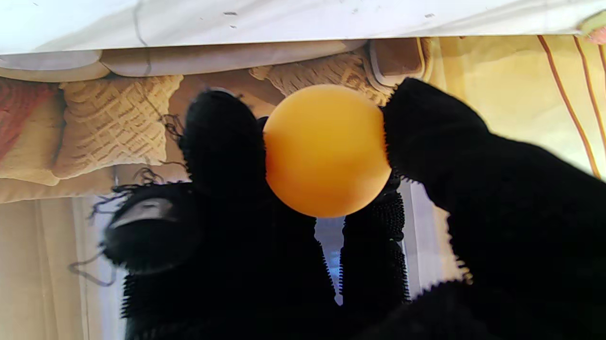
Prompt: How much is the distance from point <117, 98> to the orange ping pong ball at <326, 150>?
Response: ~56.3 cm

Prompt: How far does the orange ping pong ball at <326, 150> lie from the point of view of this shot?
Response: ~8.6 cm

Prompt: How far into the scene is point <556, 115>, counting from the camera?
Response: ~51.7 cm

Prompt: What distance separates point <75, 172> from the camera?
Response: ~48.2 cm

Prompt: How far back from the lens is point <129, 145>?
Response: ~48.4 cm

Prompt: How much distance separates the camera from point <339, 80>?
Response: ~49.8 cm

